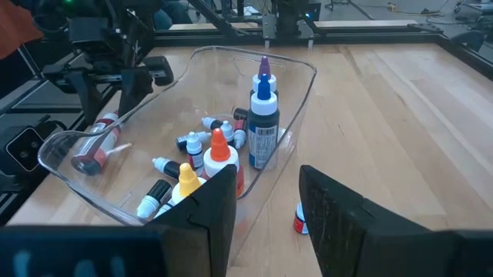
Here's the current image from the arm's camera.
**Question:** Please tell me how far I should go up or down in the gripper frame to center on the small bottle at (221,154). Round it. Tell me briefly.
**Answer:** Move 2 centimetres down.

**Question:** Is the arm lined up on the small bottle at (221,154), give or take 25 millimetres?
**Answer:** Nope.

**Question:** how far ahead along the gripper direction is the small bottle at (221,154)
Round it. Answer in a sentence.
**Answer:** Measured along the approach axis, the fingertips are short of the small bottle at (221,154) by 8 centimetres.

